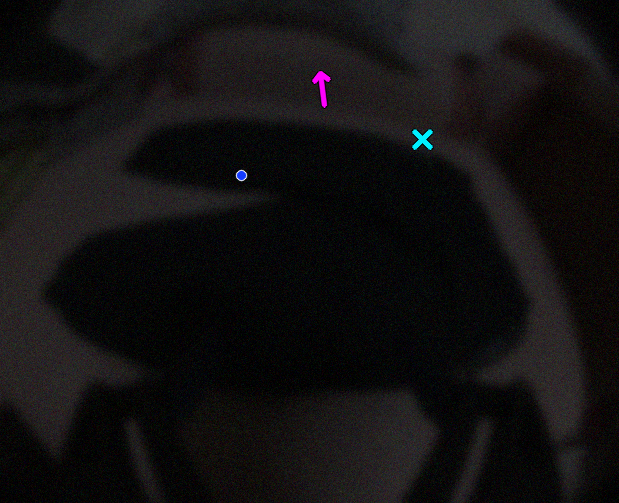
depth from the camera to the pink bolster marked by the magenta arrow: 40.7 cm
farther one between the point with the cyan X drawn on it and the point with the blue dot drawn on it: the point with the cyan X drawn on it
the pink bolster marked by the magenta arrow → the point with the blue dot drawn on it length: 37.1 cm
